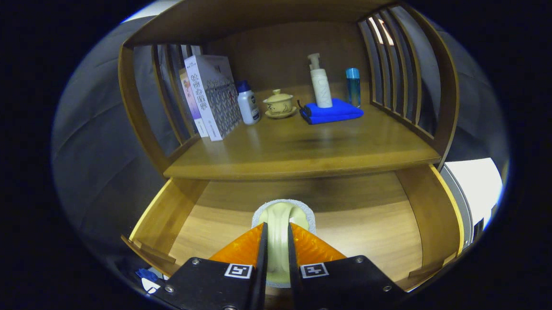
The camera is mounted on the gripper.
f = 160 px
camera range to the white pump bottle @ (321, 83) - 35.6 centimetres.
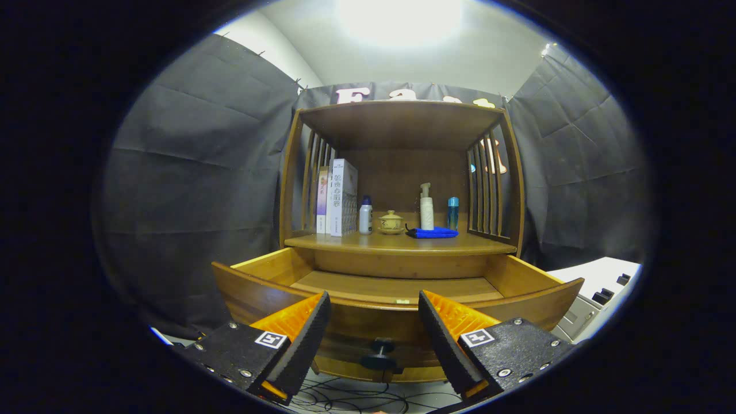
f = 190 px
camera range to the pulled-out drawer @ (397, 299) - 34.3 centimetres.
